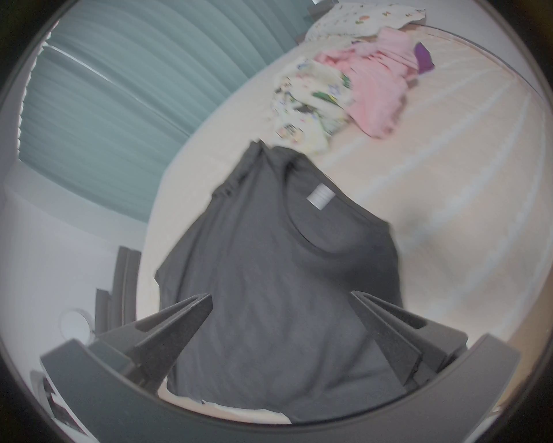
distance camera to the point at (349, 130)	21cm.
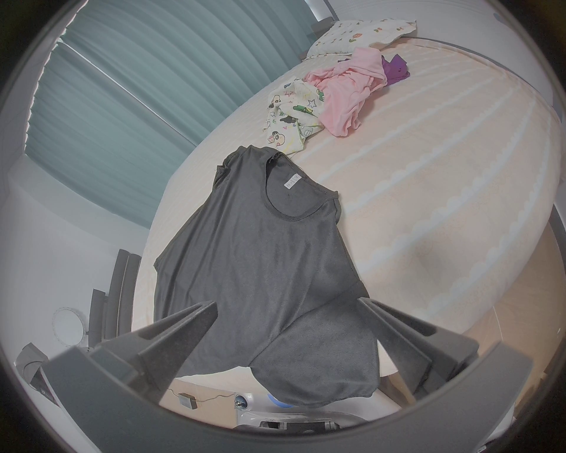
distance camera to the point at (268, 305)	19cm.
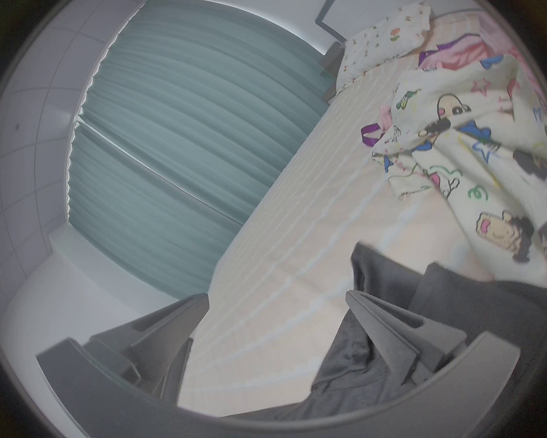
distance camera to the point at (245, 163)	123cm.
